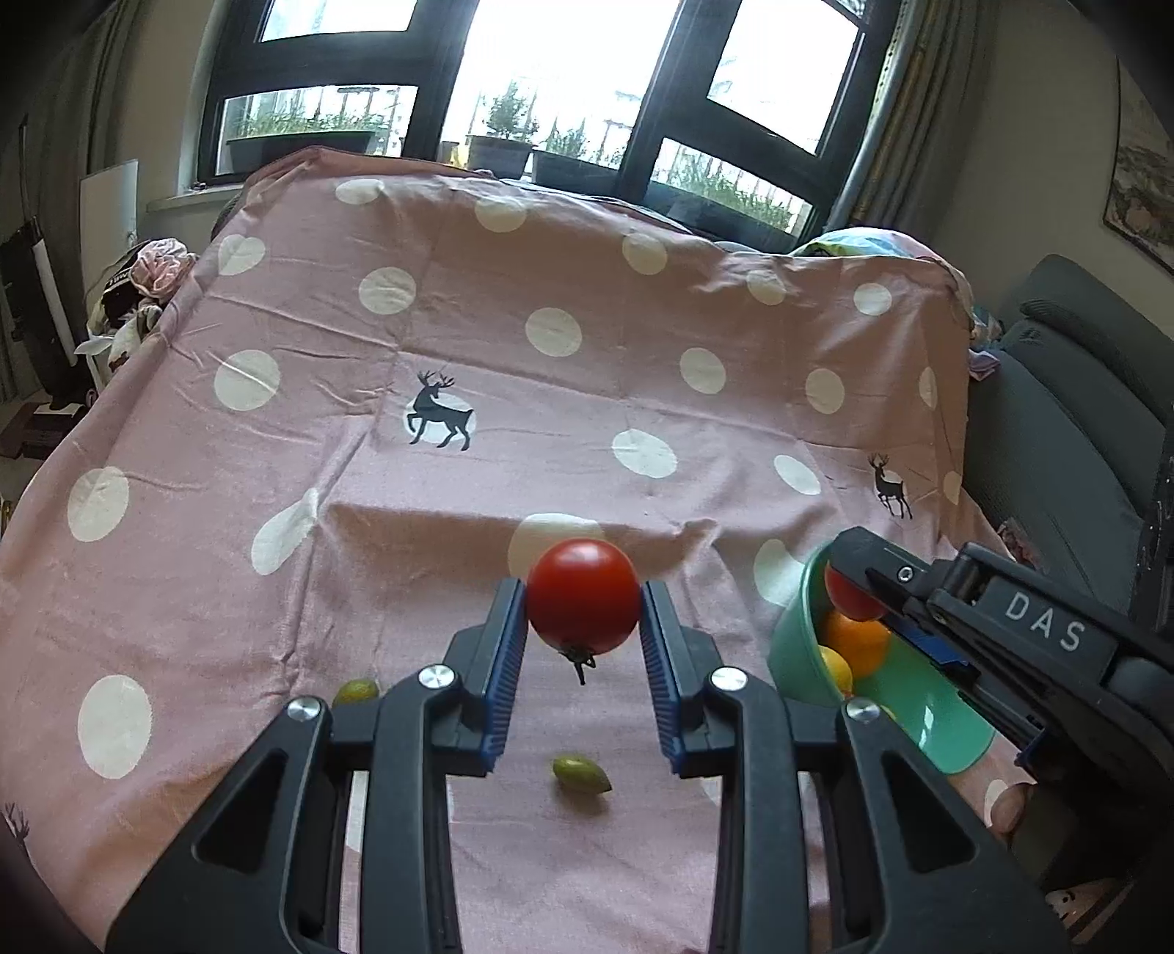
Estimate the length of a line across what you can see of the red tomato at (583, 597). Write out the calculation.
True size ≈ 3.2 cm
Opposite edges: (554, 545), (612, 649)
Size in the image = sqrt((612 - 554)^2 + (649 - 545)^2) = 119 px
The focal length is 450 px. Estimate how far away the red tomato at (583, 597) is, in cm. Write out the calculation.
Depth = focal length * true size / size in the image = 450 * 3.2 / 119 = 12.1 cm
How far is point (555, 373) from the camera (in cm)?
47.3
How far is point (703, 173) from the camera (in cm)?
106.2
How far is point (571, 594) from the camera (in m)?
0.112
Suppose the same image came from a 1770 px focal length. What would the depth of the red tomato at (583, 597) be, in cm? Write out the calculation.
Depth = focal length * true size / size in the image = 1770 * 3.2 / 119 = 47.6 cm
